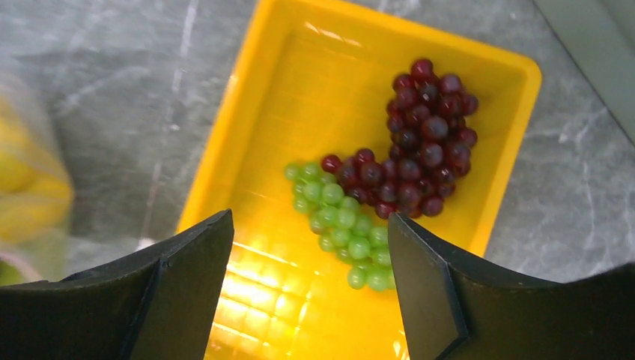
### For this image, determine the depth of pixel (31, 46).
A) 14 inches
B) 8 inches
A)

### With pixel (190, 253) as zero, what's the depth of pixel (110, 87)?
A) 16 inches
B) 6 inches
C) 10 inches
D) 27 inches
C)

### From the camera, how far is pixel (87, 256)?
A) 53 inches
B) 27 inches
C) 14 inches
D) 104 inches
C)

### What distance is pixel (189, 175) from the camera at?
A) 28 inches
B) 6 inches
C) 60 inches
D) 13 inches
D)

